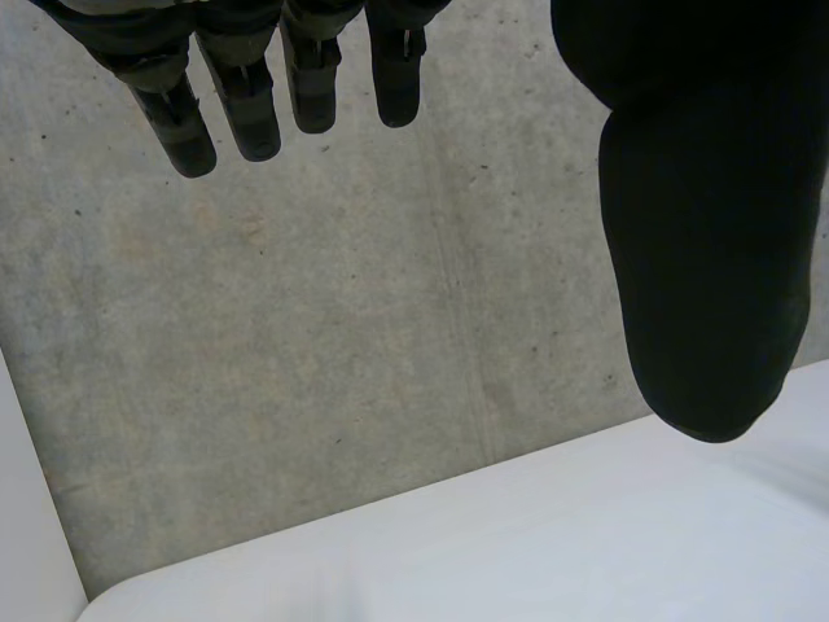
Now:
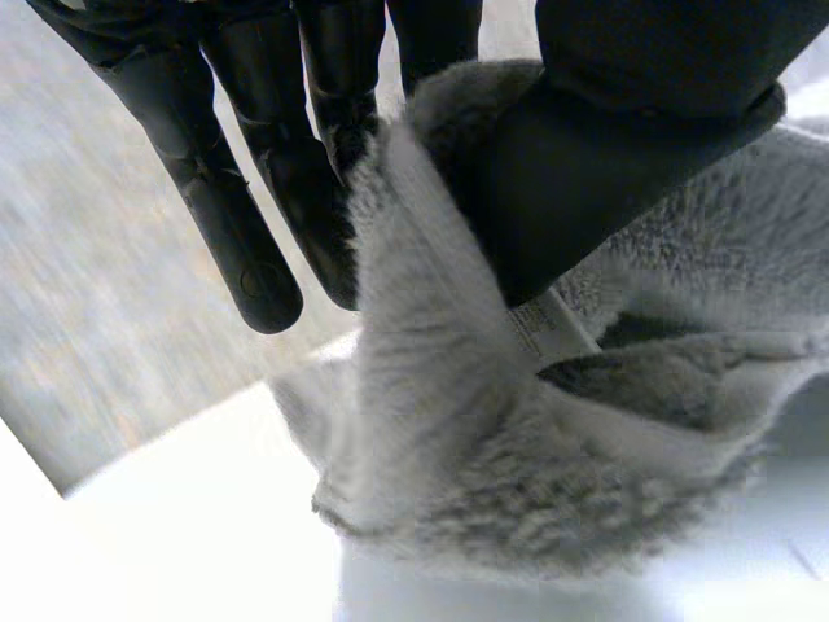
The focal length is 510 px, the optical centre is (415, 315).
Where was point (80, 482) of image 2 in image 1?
[105, 588]
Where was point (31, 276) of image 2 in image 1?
[118, 412]
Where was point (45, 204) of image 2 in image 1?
[146, 359]
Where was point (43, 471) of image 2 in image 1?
[78, 571]
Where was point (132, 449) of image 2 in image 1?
[155, 566]
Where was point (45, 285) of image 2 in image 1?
[126, 421]
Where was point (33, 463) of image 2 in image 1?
[73, 567]
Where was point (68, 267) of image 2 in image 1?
[148, 410]
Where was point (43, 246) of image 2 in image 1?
[134, 391]
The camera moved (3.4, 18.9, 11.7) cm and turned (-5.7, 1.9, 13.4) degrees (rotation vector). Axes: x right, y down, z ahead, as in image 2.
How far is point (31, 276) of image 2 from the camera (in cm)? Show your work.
Match in image 1: (118, 412)
Lens distortion: small
Without the rotation = (118, 412) rotated by (5.7, -1.9, -13.4) degrees = (126, 430)
Shift in y = 430 - 276 = 154 px
Pixels from centre = 430 - 315 = 115 px
Depth = (focal length * move down - pixels from centre * move ahead) / shift = (510 * 18.9 - 115 * 11.7) / 154 = (9639 - 1345.5) / 154 = 8293.5 / 154 = 53.9 cm
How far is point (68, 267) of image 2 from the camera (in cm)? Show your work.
Match in image 1: (148, 410)
Lens distortion: small
Without the rotation = (148, 410) rotated by (5.7, -1.9, -13.4) degrees = (155, 421)
Shift in y = 421 - 267 = 154 px
Pixels from centre = 421 - 315 = 106 px
Depth = (focal length * move down - pixels from centre * move ahead) / shift = (510 * 18.9 - 106 * 11.7) / 154 = (9639 - 1240.2) / 154 = 8398.8 / 154 = 54.5 cm
